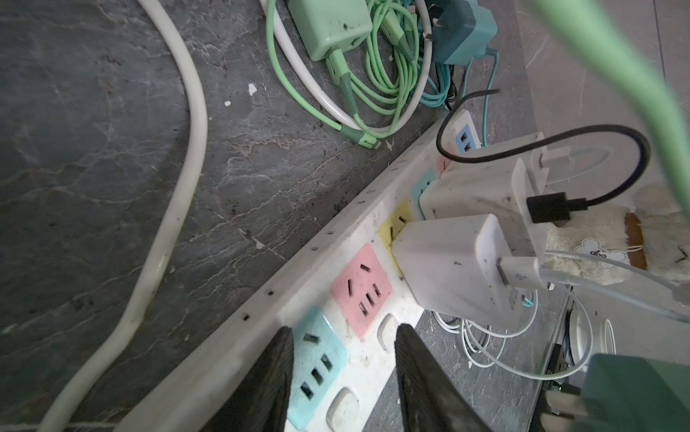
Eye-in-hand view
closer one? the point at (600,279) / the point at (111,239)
Depth-wise, of the point at (600,279) and the point at (111,239), the nearer is the point at (111,239).
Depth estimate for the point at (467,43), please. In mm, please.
The camera sees the point at (467,43) at a depth of 211 mm.
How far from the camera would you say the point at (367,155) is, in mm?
The point at (367,155) has a depth from the camera of 183 mm.
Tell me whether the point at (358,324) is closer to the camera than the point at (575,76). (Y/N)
Y.
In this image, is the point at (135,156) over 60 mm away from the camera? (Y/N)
Y.
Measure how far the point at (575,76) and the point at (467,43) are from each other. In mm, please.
The point at (575,76) and the point at (467,43) sit about 495 mm from each other.
